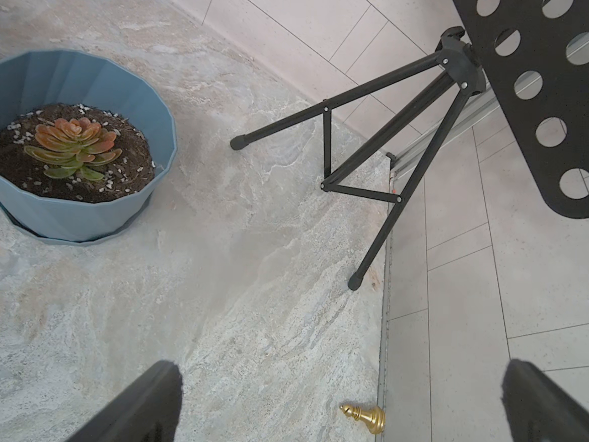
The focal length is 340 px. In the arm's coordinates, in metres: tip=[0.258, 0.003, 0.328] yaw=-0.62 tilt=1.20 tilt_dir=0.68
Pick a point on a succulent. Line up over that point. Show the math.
Succulent: at (77, 143)
Spot straight below the gripper: (138, 434)
Gap right in the image ≈ -0.129 m
Gap up in the image ≈ 0.189 m
Image right, in the arm's axes = (cos(yaw), sin(yaw)) = (cos(-0.62), sin(-0.62)) = (0.814, -0.581)
Image up, in the arm's axes = (-sin(yaw), cos(yaw)) = (0.581, 0.814)
Move = gap right · image right + gap up · image up = -0.129 · (0.814, -0.581) + 0.189 · (0.581, 0.814) = (0.005, 0.229) m
Goal = tip + move = (0.258, 0.003) + (0.005, 0.229) = (0.263, 0.232) m
Length of the move = √(0.005² + 0.229²) = 0.229 m
Lined up to begin with (within 0.02 m)? 0.229 ≥ 0.02, so no
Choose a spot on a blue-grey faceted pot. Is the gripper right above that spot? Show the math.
Blue-grey faceted pot: at (30, 80)
Spot straight below the gripper: (138, 434)
Gap right in the image ≈ -0.179 m
Gap up in the image ≈ 0.225 m
Image right, in the arm's axes = (cos(yaw), sin(yaw)) = (cos(-0.62), sin(-0.62)) = (0.814, -0.581)
Image up, in the arm's axes = (-sin(yaw), cos(yaw)) = (0.581, 0.814)
Move = gap right · image right + gap up · image up = -0.179 · (0.814, -0.581) + 0.225 · (0.581, 0.814) = (-0.015, 0.287) m
Goal = tip + move = (0.258, 0.003) + (-0.015, 0.287) = (0.243, 0.290) m
Length of the move = √((-0.015)² + 0.287²) = 0.287 m
Lined up (within 0.02 m)? 0.287 ≥ 0.02, so no
